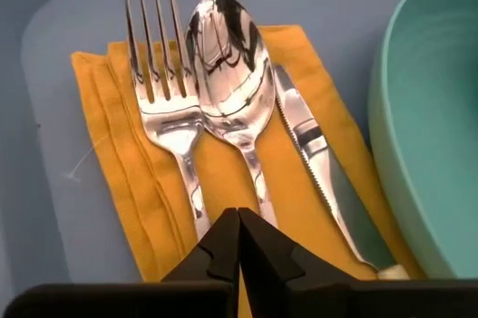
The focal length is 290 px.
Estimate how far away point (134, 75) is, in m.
0.126
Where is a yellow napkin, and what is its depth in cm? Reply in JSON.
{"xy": [139, 166], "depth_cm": 11.7}
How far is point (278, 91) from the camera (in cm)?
14.1
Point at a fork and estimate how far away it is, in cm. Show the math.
Location: (171, 116)
Endpoints: (143, 124), (199, 111)
Apparent size = √((199 − 143)² + (124 − 111)²) = 57 px
Real size ≈ 2.4 cm
Distance = focal length × real size ÷ apparent size = 290 × 2.4 ÷ 57 = 12.2 cm
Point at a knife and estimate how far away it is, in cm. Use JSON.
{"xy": [346, 208], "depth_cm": 12.7}
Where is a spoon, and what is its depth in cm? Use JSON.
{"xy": [228, 51], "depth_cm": 13.5}
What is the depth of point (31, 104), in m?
0.126
